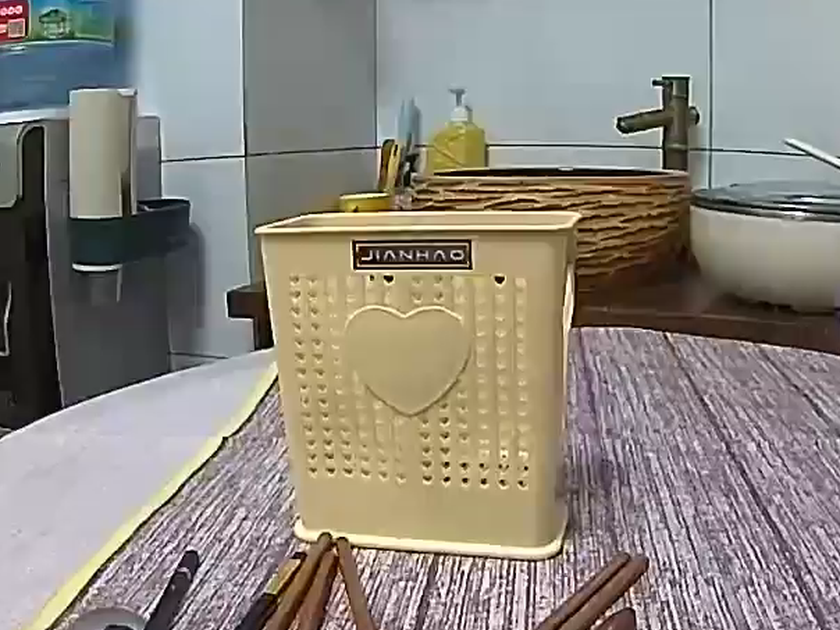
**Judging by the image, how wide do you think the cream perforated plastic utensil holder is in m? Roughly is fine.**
0.13 m

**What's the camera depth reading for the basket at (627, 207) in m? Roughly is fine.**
1.01 m

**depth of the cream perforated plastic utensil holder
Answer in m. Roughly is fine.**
0.37 m

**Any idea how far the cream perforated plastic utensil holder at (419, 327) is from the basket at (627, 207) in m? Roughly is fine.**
0.69 m

